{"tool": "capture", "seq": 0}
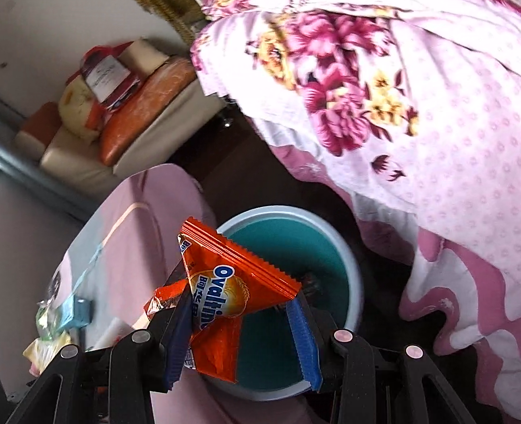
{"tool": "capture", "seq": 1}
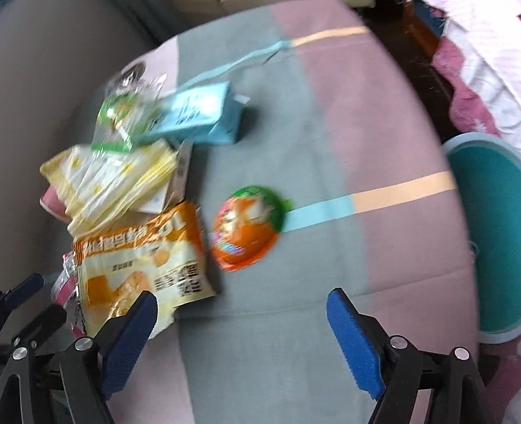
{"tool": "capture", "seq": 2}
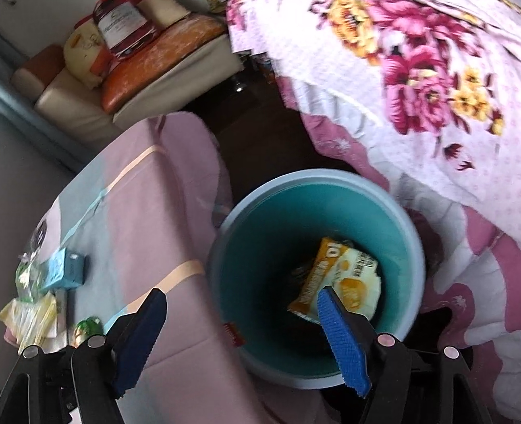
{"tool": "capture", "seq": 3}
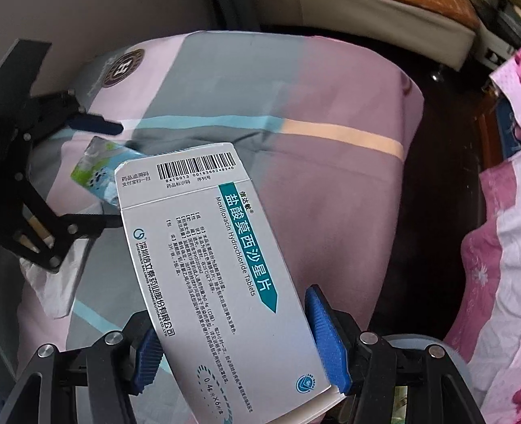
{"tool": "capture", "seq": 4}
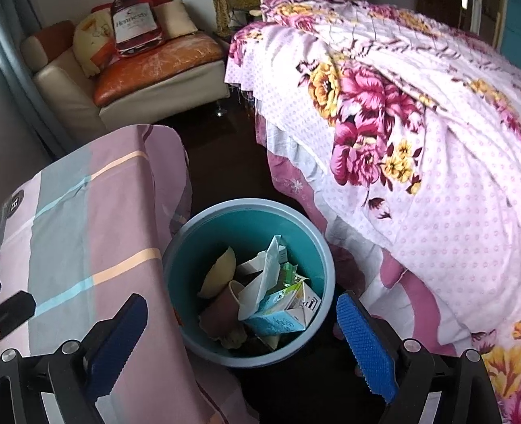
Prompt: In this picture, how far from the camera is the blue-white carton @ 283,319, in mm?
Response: 272 millimeters

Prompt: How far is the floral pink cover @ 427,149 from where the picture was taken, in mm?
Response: 250 millimeters

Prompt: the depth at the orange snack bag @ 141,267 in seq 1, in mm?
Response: 185 millimeters

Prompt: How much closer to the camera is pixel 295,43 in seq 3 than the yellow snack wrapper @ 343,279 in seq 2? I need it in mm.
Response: 95 millimeters

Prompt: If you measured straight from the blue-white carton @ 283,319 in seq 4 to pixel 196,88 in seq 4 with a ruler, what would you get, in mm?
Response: 1124 millimeters

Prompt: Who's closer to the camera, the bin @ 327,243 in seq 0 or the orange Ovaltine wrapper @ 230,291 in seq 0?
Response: the orange Ovaltine wrapper

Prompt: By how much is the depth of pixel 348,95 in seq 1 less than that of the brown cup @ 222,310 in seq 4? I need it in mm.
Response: 170 millimeters

